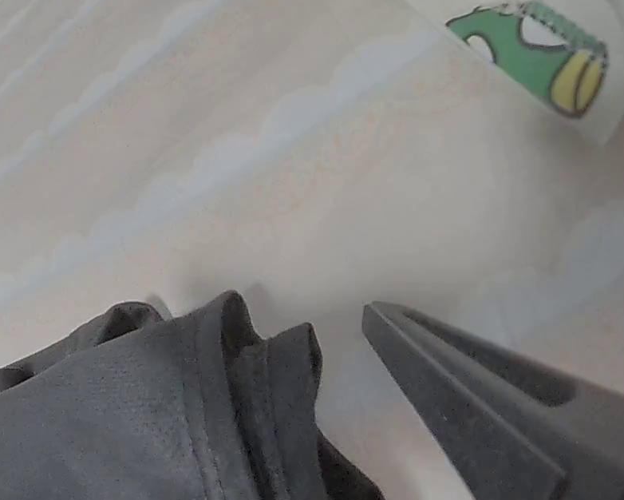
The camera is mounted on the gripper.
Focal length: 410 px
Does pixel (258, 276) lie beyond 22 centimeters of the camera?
nope

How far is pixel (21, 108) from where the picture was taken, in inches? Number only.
8.0

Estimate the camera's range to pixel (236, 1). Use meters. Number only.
0.149

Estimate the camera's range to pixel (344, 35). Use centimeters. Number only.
12.9

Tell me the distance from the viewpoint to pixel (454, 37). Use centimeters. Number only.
11.2

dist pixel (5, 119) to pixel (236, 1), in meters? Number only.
0.183

